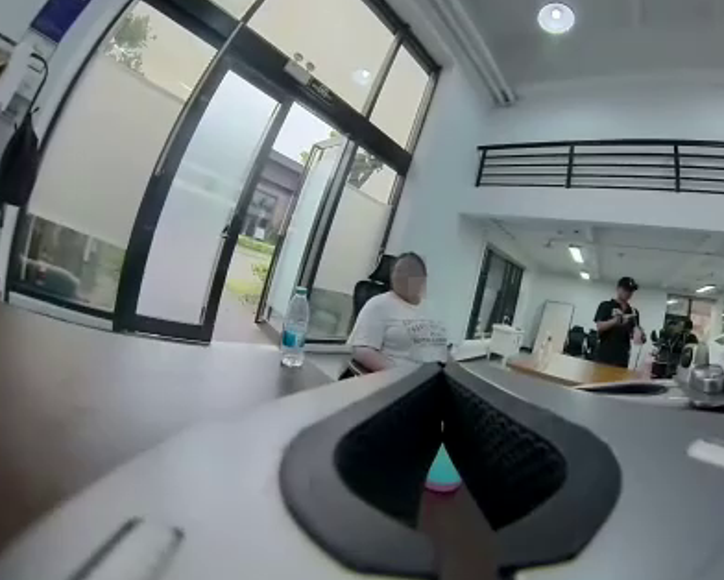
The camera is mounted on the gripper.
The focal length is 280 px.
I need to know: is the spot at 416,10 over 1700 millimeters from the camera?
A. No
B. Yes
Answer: B. Yes
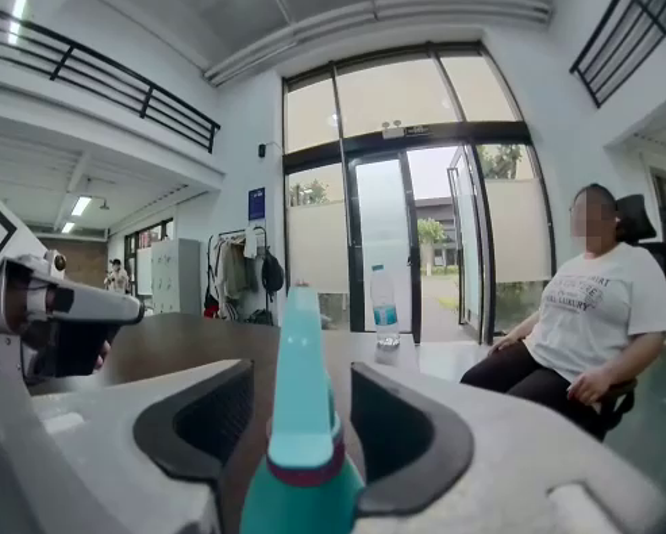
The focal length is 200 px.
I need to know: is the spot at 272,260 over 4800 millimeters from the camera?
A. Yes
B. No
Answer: B. No
